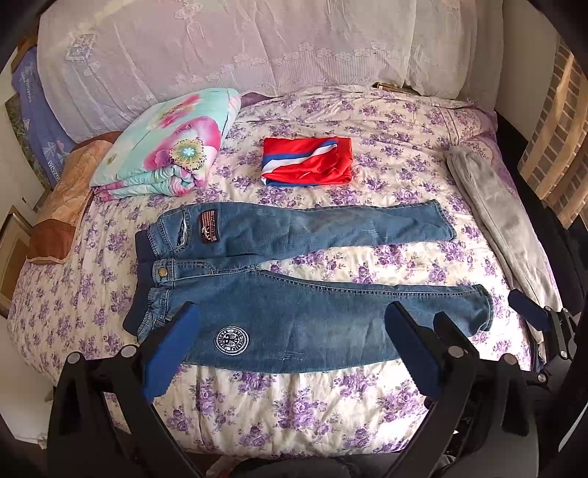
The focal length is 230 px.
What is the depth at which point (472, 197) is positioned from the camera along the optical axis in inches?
17.28

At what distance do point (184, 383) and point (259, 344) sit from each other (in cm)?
14.6

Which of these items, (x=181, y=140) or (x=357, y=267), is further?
(x=181, y=140)

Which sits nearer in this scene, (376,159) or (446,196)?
(446,196)

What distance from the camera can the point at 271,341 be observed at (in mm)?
317

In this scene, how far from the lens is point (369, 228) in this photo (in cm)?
39.1

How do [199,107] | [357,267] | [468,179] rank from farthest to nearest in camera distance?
[199,107]
[468,179]
[357,267]

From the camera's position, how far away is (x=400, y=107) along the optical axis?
56.7 centimetres

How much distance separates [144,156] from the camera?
456 mm

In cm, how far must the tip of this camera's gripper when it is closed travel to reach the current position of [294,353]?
21.7

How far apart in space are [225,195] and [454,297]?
0.53 metres

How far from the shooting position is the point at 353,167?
53.7 cm

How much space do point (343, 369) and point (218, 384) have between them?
195 mm

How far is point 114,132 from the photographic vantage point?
2.138 ft

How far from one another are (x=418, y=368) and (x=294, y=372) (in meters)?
0.26

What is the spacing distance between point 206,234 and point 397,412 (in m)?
0.44

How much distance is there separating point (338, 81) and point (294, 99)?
15.9 cm

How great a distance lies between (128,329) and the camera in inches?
11.37

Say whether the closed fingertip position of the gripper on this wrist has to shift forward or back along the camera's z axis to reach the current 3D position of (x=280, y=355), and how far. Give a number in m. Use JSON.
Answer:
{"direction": "forward", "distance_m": 0.173}

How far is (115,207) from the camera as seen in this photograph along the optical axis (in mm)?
502

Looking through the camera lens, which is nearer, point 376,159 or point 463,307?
point 463,307

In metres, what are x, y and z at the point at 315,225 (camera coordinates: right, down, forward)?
(0.040, -0.028, 0.390)

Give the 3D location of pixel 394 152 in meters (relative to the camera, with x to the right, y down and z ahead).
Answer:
(0.293, -0.255, 0.564)

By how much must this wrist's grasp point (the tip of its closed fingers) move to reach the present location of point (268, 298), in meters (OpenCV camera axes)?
(-0.037, 0.057, 0.224)

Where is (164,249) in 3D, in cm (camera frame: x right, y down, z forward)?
(-24.5, 1.5, 38.2)

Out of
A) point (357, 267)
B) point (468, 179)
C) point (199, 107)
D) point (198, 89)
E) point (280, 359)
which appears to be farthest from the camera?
point (198, 89)

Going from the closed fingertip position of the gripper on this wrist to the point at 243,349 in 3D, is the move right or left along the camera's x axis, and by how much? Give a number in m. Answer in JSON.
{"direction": "left", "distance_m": 0.073}
